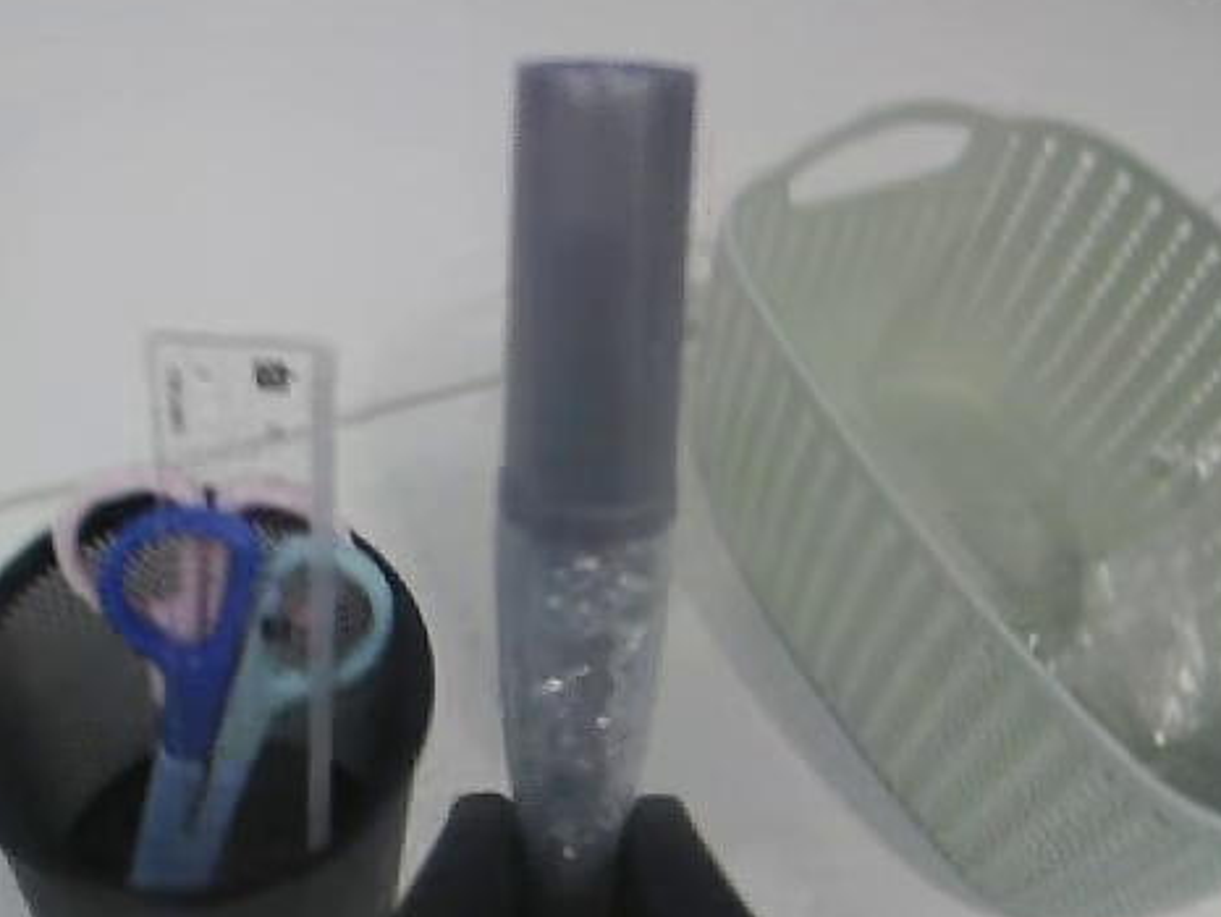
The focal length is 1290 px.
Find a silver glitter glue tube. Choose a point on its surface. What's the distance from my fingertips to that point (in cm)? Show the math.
Where the fingertips would meet: pixel (568, 888), depth ≈ 12.0 cm
Silver glitter glue tube: pixel (603, 134), depth ≈ 8.3 cm
Ahead = object depth - fingertip depth = 8.3 - 12.0 = -3.7 cm
Right of the fingertips ≈ 0.2 cm
Down from the fingertips ≈ -5.8 cm
Total distance = √(ahead² + right² + down²) = √((-3.7)² + 0.2² + (-5.8)²) = 6.9 cm
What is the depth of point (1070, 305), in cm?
40.9
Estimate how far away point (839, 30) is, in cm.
57.1
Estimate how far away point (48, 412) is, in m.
0.382
